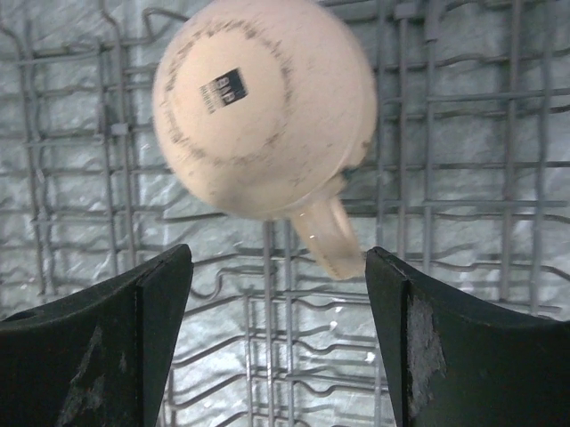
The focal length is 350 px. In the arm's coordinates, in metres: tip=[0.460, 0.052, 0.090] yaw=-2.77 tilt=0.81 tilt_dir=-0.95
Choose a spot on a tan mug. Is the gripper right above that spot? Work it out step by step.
Tan mug: pixel (264, 91)
Spot straight below the gripper: (317, 224)
Gap right in the image: about -0.004 m
Gap up in the image: about 0.063 m
Image right, in the arm's axes = (cos(yaw), sin(yaw)) = (cos(-2.77), sin(-2.77)) = (-0.932, -0.363)
Image up, in the arm's axes = (-sin(yaw), cos(yaw)) = (0.363, -0.932)
Move = gap right * image right + gap up * image up = -0.004 * (-0.932, -0.363) + 0.063 * (0.363, -0.932) = (0.027, -0.057) m
New position = tip + move = (0.460, 0.052) + (0.027, -0.057) = (0.487, -0.005) m
Distance to move = sqrt(0.027^2 + (-0.057)^2) = 0.063 m
Lined up (within 0.02 m)? 0.063 >= 0.02, so no
